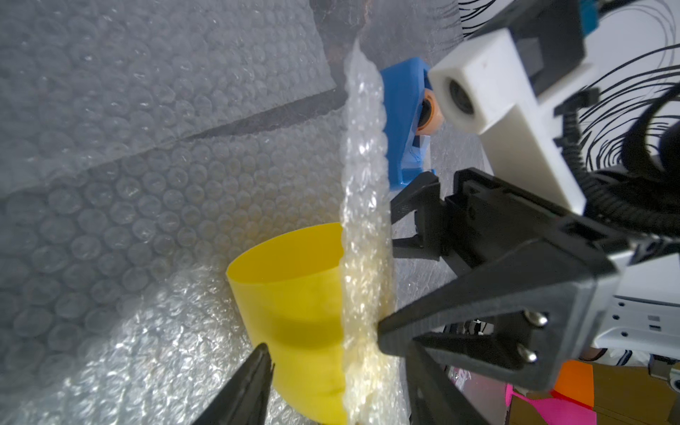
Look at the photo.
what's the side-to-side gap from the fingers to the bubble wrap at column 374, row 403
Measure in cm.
1.7 to the right
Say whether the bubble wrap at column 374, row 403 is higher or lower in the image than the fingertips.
lower
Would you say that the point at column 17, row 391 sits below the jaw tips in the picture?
yes
